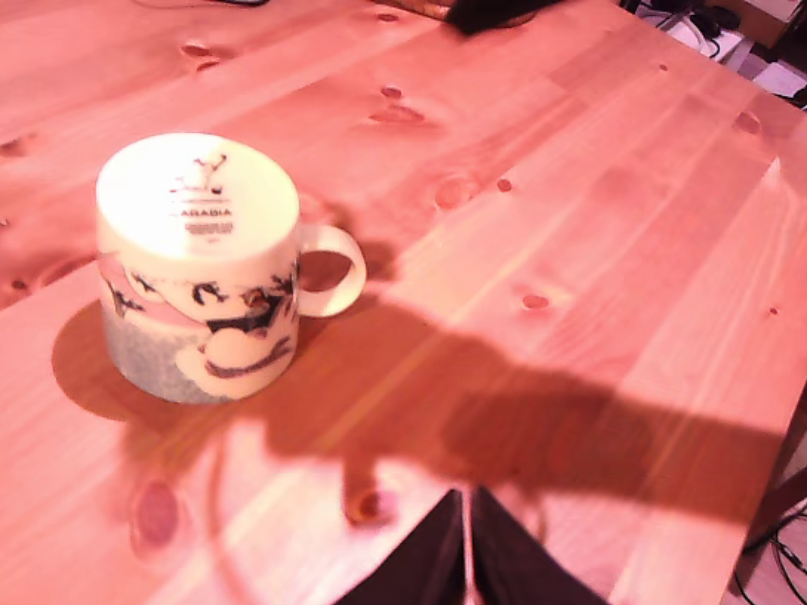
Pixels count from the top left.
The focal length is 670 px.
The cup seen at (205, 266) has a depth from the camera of 238 mm.
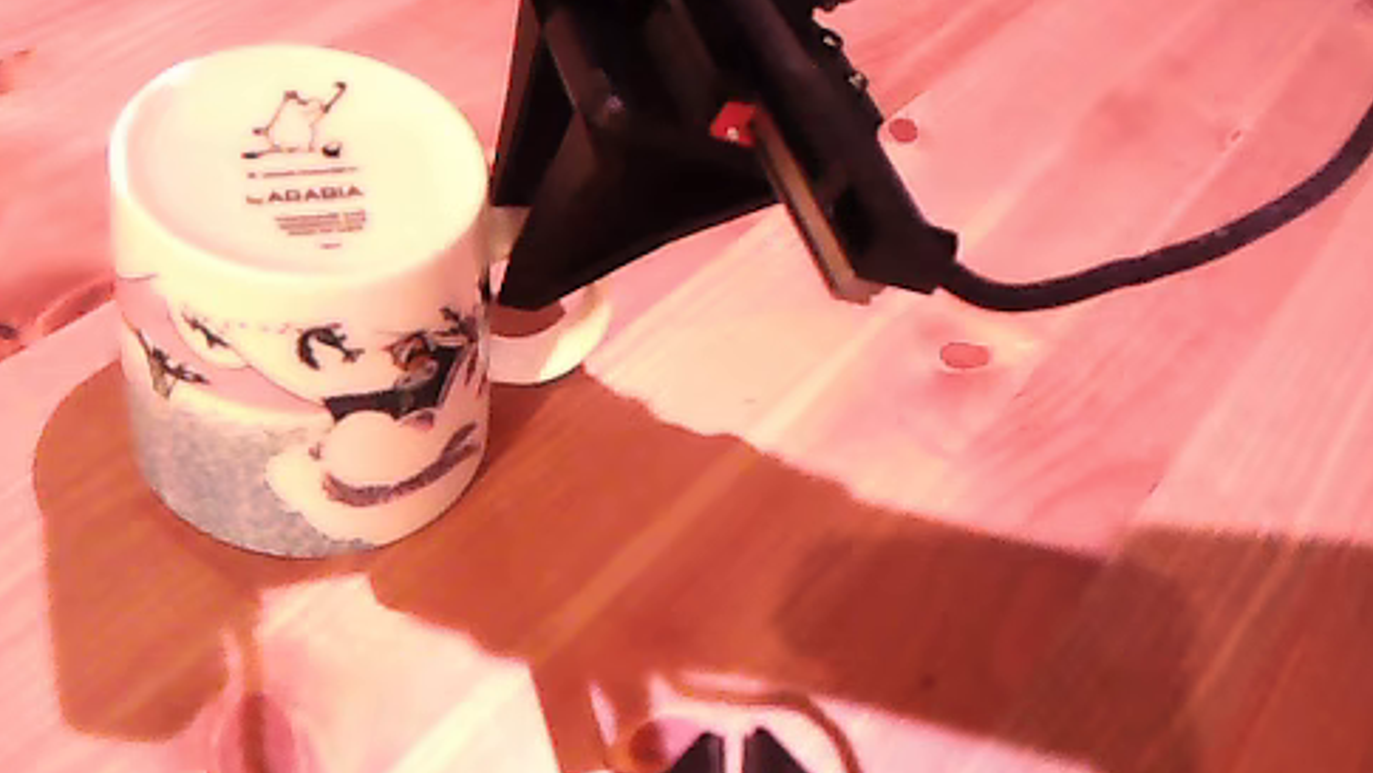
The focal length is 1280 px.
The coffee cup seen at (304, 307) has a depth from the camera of 240 mm.
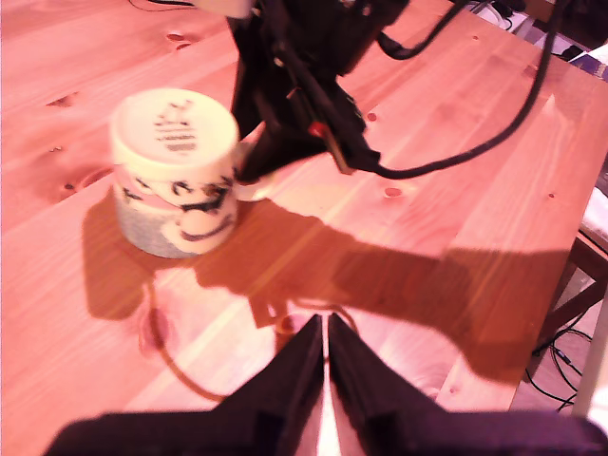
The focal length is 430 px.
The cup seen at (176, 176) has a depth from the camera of 241 mm.
